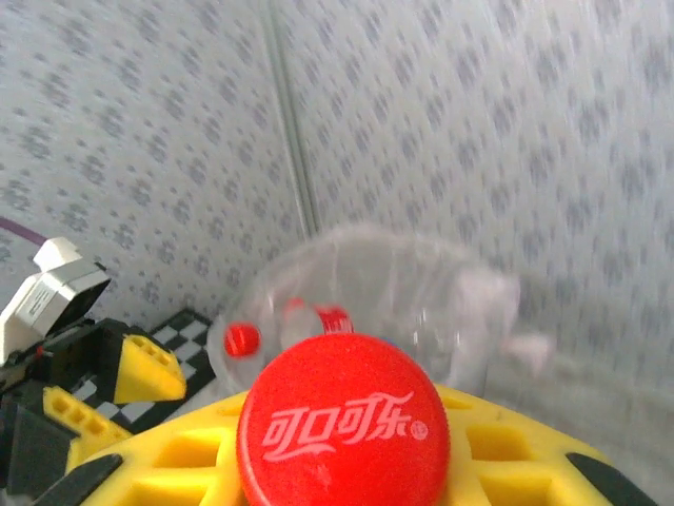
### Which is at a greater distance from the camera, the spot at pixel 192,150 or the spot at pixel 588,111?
the spot at pixel 192,150

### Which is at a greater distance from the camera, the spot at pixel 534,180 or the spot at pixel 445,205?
the spot at pixel 445,205

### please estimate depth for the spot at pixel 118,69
679 mm

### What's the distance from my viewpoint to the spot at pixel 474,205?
689 mm

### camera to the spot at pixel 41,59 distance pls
608 mm

